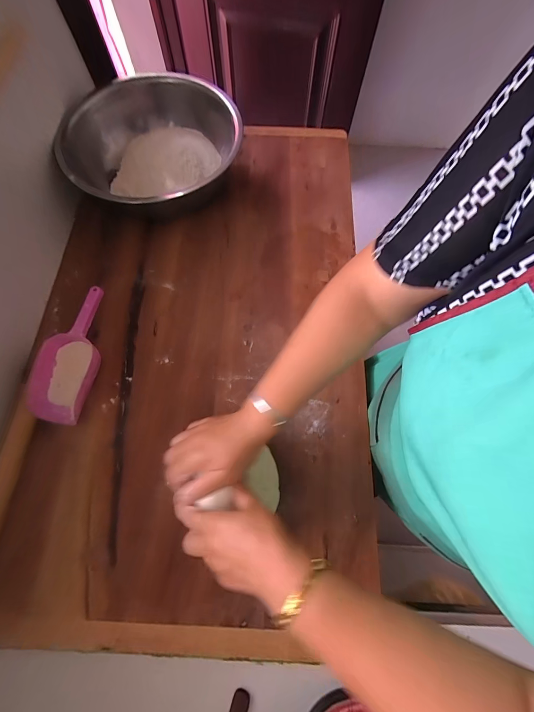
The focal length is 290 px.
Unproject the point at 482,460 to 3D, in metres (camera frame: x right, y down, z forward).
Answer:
(0.123, 0.060, 0.164)

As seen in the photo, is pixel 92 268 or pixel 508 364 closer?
pixel 508 364

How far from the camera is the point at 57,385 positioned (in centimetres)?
49.1

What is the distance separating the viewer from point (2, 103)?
2.285ft

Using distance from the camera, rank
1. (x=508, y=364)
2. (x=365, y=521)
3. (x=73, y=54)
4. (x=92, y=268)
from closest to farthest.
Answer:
(x=508, y=364), (x=365, y=521), (x=92, y=268), (x=73, y=54)

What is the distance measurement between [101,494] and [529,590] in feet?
1.644

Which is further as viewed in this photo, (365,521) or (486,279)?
(365,521)

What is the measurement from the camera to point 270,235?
0.608 metres

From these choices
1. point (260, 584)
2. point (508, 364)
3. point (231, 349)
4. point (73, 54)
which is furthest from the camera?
point (73, 54)

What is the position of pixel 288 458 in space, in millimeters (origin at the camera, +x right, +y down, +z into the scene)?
(35, 162, 456)

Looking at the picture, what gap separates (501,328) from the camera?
16.0 cm

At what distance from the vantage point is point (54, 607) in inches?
15.35

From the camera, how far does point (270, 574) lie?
25.7 centimetres

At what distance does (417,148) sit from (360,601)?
7.752ft

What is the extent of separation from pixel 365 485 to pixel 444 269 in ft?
1.211

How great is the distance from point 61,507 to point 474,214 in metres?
0.602

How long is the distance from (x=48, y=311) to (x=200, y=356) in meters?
0.304

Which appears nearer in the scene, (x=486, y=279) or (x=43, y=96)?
(x=486, y=279)

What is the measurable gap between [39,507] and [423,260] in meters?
0.594

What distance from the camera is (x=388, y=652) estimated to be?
0.215 meters

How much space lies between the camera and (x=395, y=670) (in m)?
0.208

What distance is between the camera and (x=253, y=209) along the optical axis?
61.9 centimetres

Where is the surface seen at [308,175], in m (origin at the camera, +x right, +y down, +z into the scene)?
(0.098, -0.424, 0.678)
